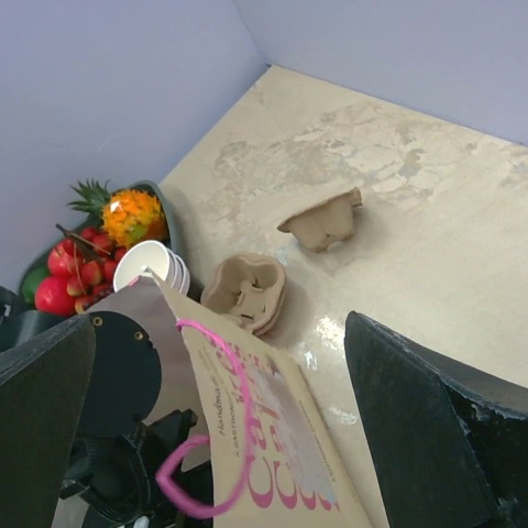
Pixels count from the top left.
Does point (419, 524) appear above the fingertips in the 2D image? no
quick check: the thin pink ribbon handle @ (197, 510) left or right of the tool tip left
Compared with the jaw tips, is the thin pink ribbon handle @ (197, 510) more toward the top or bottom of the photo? bottom
